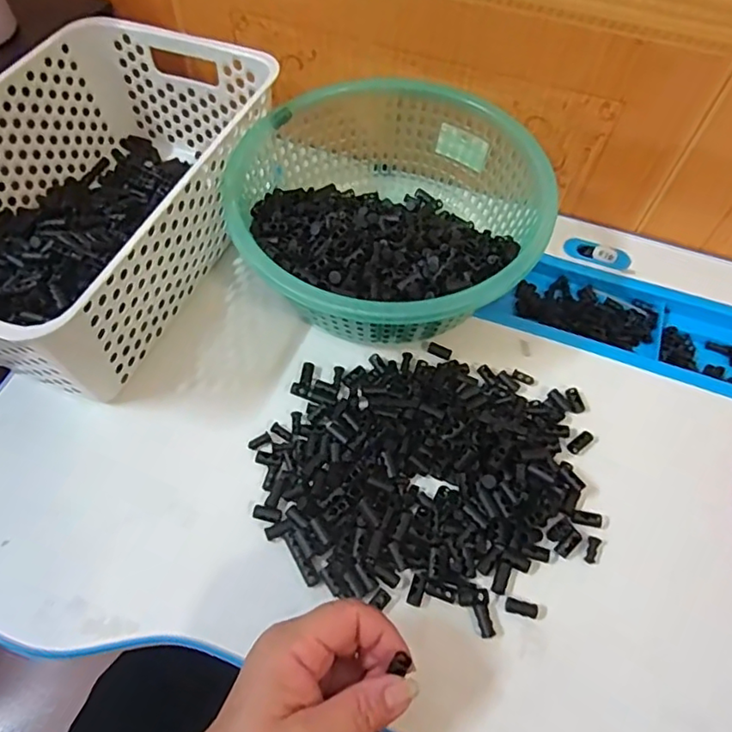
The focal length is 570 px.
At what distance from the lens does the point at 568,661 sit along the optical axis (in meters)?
0.34

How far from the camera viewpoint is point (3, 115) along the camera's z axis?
1.473ft

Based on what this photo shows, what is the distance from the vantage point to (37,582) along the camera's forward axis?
1.171ft

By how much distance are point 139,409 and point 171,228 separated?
0.13 metres

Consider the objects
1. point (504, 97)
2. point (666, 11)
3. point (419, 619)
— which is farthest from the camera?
point (504, 97)

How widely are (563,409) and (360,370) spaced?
151mm

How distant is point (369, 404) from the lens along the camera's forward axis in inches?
16.09

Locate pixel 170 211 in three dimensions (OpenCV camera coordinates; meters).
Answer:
(-0.132, -0.104, 0.378)

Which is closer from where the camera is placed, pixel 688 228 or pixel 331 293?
pixel 331 293

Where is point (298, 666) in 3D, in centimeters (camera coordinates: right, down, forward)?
(-3.2, 14.1, 27.2)

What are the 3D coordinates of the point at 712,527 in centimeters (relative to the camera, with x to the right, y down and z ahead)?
(22.4, 10.5, 38.1)

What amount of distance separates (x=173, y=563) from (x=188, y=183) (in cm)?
25.0

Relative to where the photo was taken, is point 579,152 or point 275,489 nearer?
point 275,489

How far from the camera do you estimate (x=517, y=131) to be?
0.44m

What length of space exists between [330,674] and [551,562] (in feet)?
0.51

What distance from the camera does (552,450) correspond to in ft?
1.30

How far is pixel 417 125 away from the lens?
0.50 meters

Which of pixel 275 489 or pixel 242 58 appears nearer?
pixel 275 489

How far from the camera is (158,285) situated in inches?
15.89

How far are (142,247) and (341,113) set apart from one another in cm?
22.2

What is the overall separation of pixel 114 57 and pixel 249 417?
1.198 ft

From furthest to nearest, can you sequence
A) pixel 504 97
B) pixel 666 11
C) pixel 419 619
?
pixel 504 97, pixel 666 11, pixel 419 619

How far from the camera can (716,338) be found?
0.48 m
